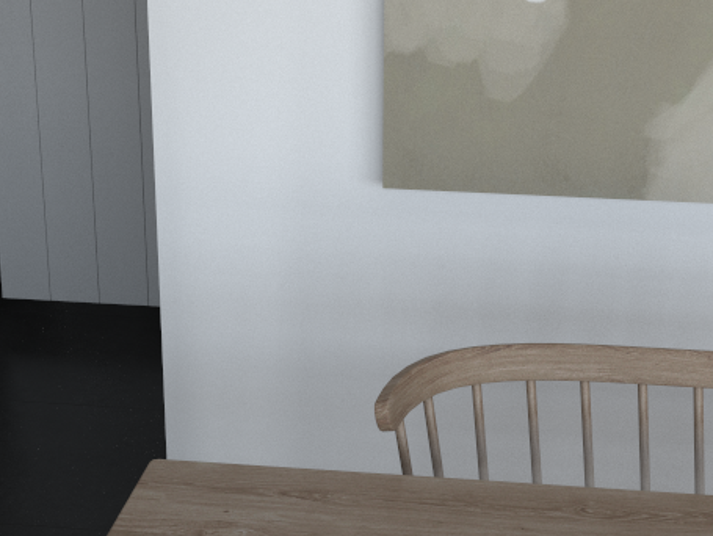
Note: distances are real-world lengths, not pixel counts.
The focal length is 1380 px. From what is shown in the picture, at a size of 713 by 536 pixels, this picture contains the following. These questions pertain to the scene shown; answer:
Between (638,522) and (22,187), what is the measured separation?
2.90m

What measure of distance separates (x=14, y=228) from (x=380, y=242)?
5.93ft

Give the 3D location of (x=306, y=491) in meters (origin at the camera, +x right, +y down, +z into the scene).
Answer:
(-0.06, 0.27, 1.71)

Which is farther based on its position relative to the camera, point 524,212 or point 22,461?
point 22,461

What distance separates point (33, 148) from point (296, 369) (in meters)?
1.58

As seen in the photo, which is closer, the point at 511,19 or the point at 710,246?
the point at 511,19

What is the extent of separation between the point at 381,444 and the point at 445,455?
14 cm

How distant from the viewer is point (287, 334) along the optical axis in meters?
2.86

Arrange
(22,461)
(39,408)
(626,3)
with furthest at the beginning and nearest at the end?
1. (39,408)
2. (22,461)
3. (626,3)

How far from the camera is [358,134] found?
8.80 ft

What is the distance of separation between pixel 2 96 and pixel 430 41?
1.92m

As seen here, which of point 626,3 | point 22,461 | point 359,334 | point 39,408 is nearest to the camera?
point 626,3

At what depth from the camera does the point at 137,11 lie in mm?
3912

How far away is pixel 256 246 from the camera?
9.19 feet

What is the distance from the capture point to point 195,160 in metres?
2.75

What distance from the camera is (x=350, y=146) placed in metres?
2.69

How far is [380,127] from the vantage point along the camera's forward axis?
267 centimetres

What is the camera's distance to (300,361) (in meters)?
2.88

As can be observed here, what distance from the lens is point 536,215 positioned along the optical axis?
8.83ft

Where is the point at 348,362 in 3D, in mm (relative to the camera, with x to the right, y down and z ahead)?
(-14, 193, 2864)

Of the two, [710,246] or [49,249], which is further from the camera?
[49,249]

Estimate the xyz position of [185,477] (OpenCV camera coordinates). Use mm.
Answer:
(-209, 257, 1746)

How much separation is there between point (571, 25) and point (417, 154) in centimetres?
38
